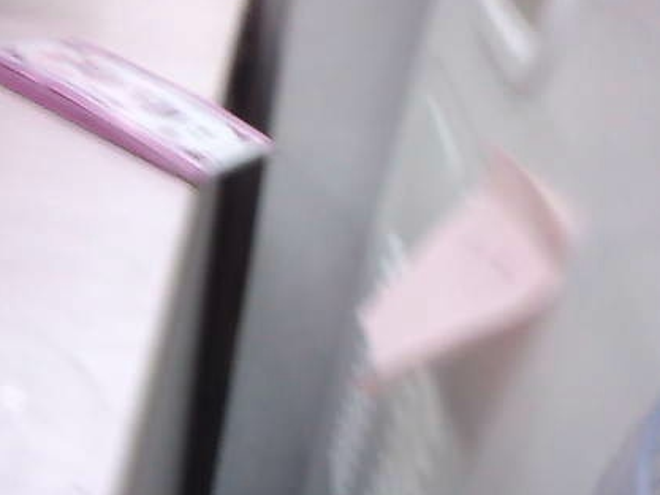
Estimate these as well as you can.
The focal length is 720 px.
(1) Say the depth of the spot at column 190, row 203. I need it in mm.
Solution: Roughly 301 mm.
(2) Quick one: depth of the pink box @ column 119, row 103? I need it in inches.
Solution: Roughly 13.3 in.
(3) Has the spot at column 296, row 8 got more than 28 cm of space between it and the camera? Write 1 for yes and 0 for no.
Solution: 1
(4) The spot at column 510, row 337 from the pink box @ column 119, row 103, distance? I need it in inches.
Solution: Roughly 8.7 in.
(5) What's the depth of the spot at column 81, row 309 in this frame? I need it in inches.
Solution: Roughly 9.2 in.
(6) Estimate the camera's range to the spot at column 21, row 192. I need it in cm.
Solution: Roughly 28.0 cm.
